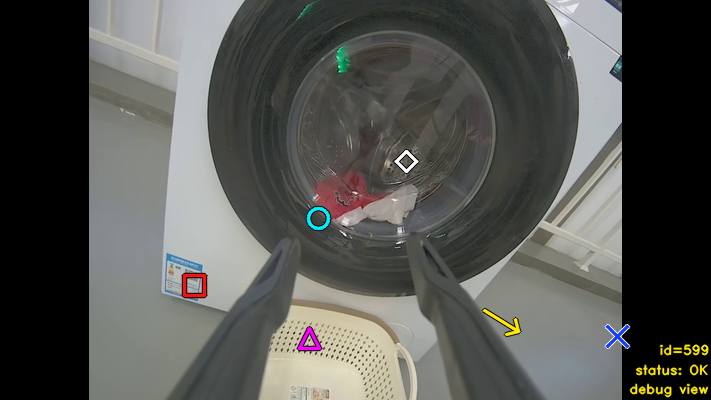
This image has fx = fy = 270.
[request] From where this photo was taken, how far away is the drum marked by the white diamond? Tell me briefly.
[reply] Its depth is about 45.1 cm.
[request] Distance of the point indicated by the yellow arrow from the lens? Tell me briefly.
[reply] It's 88.9 cm away.
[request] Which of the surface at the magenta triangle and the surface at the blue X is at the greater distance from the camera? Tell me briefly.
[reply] The surface at the blue X, it's more distant.
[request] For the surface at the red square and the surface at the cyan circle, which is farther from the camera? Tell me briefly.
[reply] That would be the surface at the red square.
